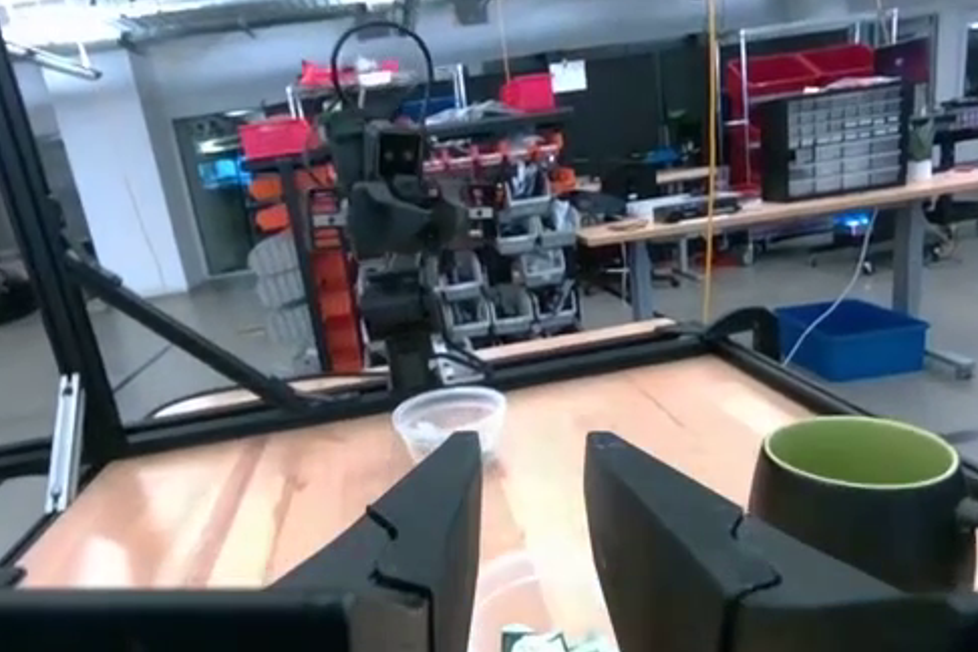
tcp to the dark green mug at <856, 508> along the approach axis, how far 15.4 cm
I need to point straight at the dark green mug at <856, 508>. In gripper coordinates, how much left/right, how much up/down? 16.5 cm right, then 11.6 cm down
